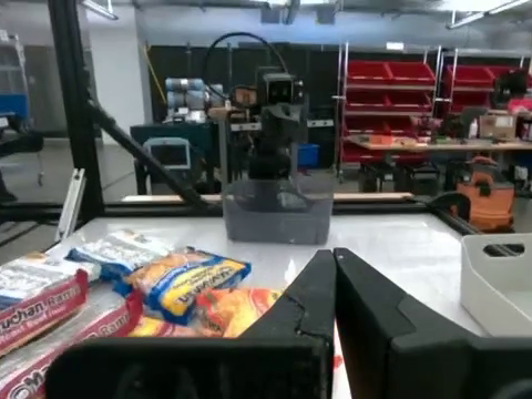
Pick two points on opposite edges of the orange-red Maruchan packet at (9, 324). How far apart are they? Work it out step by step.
Physical size ≈ 3.1 cm
Edge pixels: (2, 311), (21, 344)
Size in pixels = √((21 − 2)² + (344 − 311)²) = 38 px
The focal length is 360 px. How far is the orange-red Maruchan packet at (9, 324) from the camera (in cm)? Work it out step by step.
Depth = focal length × physical size / size in pixels = 360 × 3.1 / 38 = 29.4 cm
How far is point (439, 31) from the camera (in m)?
4.632
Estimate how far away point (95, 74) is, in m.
4.794
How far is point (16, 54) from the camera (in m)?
3.935
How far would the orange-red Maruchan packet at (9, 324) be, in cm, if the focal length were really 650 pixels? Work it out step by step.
Depth = focal length × physical size / size in pixels = 650 × 3.1 / 38 = 53.0 cm
